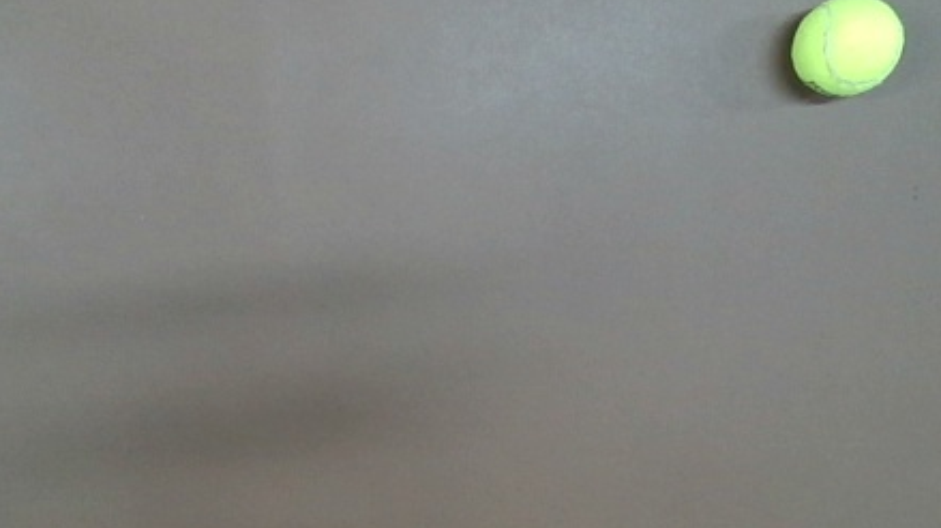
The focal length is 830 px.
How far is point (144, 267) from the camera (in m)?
0.65
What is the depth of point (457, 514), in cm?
67.6
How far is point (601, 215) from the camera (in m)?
0.63
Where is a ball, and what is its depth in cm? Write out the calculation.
Pixel: (847, 44)
Edge pixels: (812, 10), (882, 80)
Apparent size = √((882 - 812)² + (80 - 10)²) = 99 px
True size ≈ 6.6 cm
Distance = focal length · true size / apparent size = 830 · 6.6 / 99 = 55.3 cm
